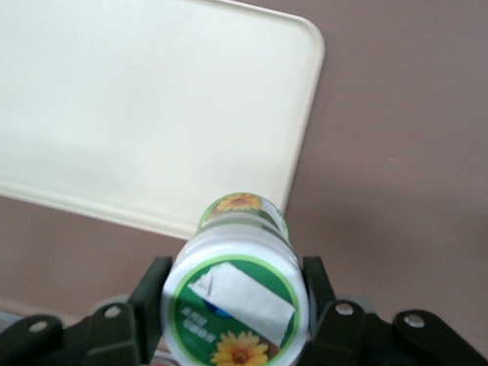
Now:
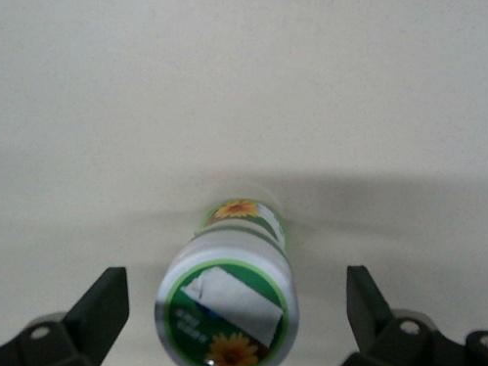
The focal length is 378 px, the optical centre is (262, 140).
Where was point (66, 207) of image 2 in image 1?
[39, 98]
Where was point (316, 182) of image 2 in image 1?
[169, 106]
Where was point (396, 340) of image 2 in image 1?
on the gripper
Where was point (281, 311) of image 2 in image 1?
moved
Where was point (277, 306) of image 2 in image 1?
moved
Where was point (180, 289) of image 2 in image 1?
moved
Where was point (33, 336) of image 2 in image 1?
on the gripper
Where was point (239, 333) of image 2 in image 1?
moved
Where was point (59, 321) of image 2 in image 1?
on the gripper
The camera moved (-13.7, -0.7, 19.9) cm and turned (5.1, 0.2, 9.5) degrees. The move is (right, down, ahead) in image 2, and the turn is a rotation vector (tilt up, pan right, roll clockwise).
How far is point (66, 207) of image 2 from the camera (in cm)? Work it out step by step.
Match in image 1: (39, 98)
Lens distortion: small
Corrected for the turn = (39, 98) rotated by (-5.1, -0.2, -9.5) degrees = (36, 169)
Parallax in y = 169 - 207 = -38 px
Pixels from centre = 169 - 140 = 29 px
Depth = (focal length × move down - pixels from centre × move ahead) / parallax = (378 × (-0.7) - 29 × 19.9) / (-38) = (-264.6 - 577.1) / (-38) = -841.7 / (-38) = 22.2 cm
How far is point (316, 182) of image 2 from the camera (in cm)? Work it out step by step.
Match in image 1: (169, 106)
Lens distortion: small
Corrected for the turn = (169, 106) rotated by (-5.1, -0.2, -9.5) degrees = (166, 155)
Parallax in x = 166 - 316 = -150 px
Pixels from centre = 166 - 262 = -96 px
Depth = (focal length × move right - pixels from centre × move ahead) / parallax = (378 × (-13.7) - (-96) × 19.9) / (-150) = (-5178.6 - (-1910.4)) / (-150) = -3268.2 / (-150) = 21.8 cm
